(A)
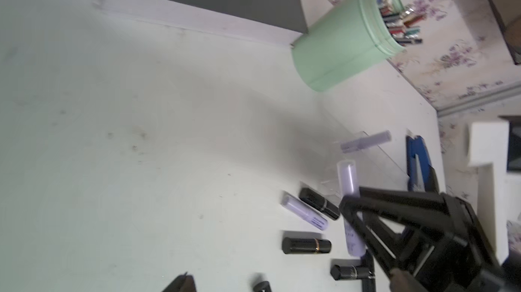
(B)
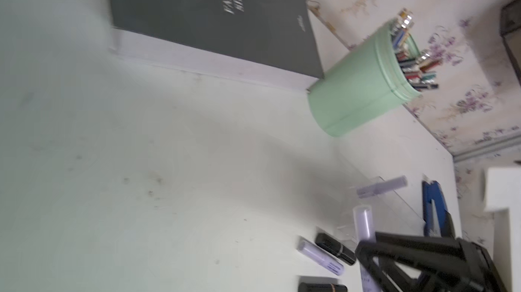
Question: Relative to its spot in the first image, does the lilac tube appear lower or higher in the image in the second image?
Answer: Lower.

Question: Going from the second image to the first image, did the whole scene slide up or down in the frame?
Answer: Up.

